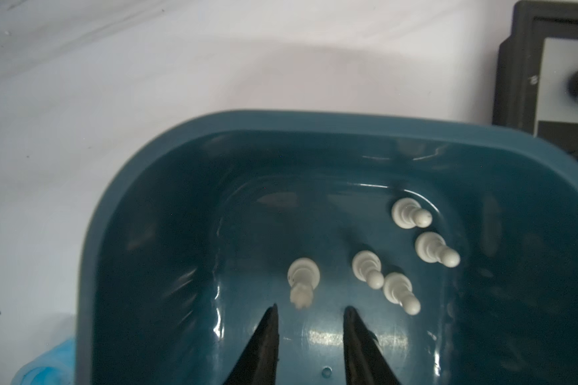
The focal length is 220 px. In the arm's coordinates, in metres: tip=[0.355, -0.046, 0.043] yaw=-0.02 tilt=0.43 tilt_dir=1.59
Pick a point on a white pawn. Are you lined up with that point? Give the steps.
White pawn: at (431, 248)
Going straight down, the gripper lands at: (310, 309)
Offset right in the picture ≈ 0.065 m
Offset up in the picture ≈ 0.022 m
Picture right, in the arm's axes = (cos(yaw), sin(yaw)) = (cos(-0.02), sin(-0.02)) = (1.000, -0.020)
Picture up, in the arm's axes = (-sin(yaw), cos(yaw)) = (0.020, 1.000)
Move = offset right * picture right + offset up * picture up = 0.065 * (1.000, -0.020) + 0.022 * (0.020, 1.000) = (0.065, 0.021) m
New position = tip + move = (0.355, -0.046) + (0.065, 0.021) = (0.420, -0.025) m
Length of the move = sqrt(0.065^2 + 0.021^2) = 0.068 m
Lined up (within 0.02 m)? 0.068 >= 0.02, so no
